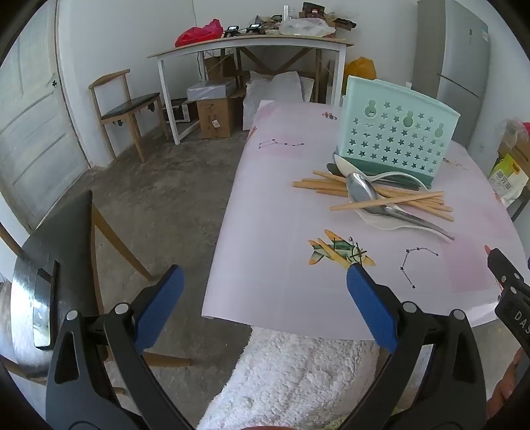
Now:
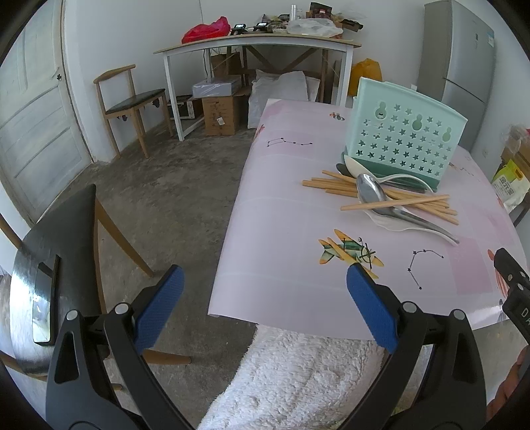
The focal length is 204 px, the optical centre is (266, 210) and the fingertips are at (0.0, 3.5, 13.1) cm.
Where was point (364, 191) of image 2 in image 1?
[354, 190]
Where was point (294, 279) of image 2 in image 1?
[284, 281]
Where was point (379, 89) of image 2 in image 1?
[368, 87]
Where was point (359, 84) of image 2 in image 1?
[348, 83]
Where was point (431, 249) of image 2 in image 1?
[425, 246]
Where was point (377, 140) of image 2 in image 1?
[368, 139]
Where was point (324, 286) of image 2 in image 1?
[314, 287]
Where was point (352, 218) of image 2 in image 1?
[342, 218]
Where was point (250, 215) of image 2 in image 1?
[241, 217]
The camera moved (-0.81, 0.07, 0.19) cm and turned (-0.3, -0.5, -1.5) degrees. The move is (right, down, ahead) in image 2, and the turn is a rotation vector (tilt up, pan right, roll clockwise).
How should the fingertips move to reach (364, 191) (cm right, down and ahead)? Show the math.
Same point in image 1: (354, 190)
Lens distortion: small
With the camera's turn undone = (354, 190) rotated by (0.3, 0.5, 1.5) degrees = (357, 191)
Parallax in x = 357 − 364 = -7 px, too small to triangulate
Estimated depth ≈ 21.2 cm
Right of the camera ≈ 11.2 cm
Down from the camera ≈ -2.2 cm
Offset = (right, down, depth) − fingertips = (11.2, -2.2, 21.2) − (0.0, 3.5, 13.1) = (11.2, -5.7, 8.1) cm
Is that point where the fingertips would close? no
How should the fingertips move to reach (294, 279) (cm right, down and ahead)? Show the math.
Same point in image 1: (284, 281)
Lens distortion: too large to triangulate
Estimated depth ≈ 15.1 cm
Right of the camera ≈ 2.2 cm
Down from the camera ≈ 5.4 cm
Offset = (right, down, depth) − fingertips = (2.2, 5.4, 15.1) − (0.0, 3.5, 13.1) = (2.2, 1.9, 2.0) cm
Is that point where the fingertips would close? no
